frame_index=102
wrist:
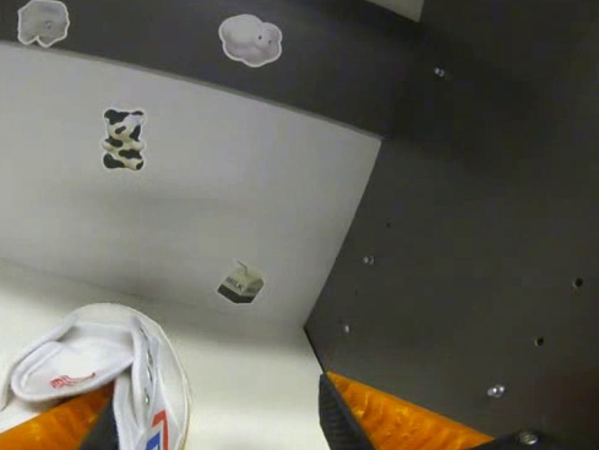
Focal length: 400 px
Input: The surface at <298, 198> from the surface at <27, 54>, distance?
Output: Around 260 mm, point to point.
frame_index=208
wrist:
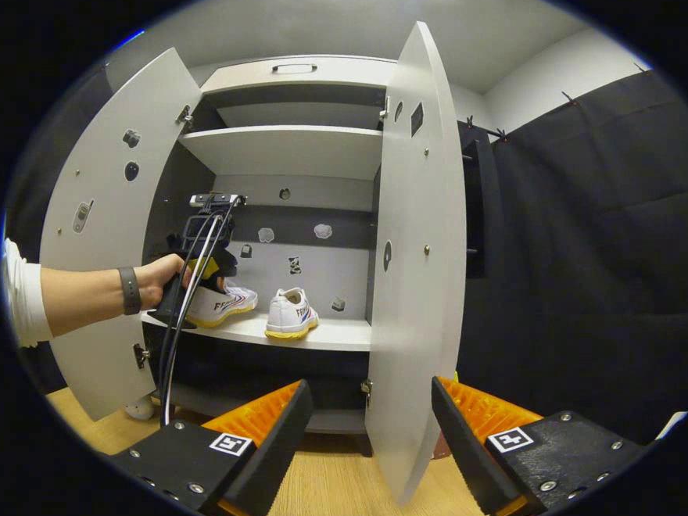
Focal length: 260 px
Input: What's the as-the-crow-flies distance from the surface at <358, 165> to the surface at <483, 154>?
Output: Somewhere around 689 mm.
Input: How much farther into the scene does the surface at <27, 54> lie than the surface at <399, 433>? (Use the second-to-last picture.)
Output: It's 112 mm deeper.
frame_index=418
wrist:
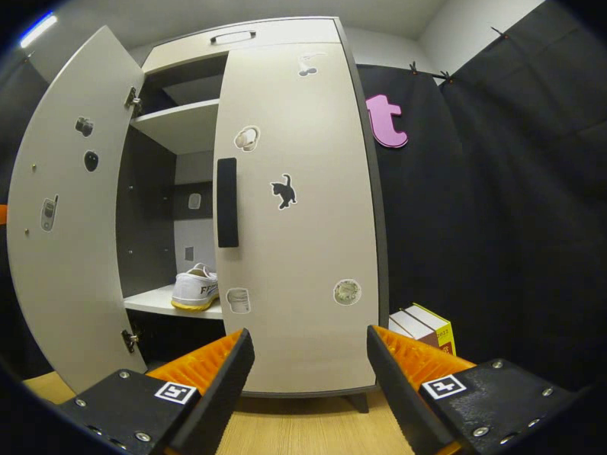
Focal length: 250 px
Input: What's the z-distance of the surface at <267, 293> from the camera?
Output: Estimated at 370 mm.
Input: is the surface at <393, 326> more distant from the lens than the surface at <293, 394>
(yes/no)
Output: Yes
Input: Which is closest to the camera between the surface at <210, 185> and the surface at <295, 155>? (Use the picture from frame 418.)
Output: The surface at <295, 155>.
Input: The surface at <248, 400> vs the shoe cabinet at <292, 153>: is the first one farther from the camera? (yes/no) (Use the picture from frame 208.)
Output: No
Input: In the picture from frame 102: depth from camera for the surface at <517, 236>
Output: I'd estimate 177 mm.
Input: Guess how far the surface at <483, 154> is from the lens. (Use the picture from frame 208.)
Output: Approximately 899 mm.
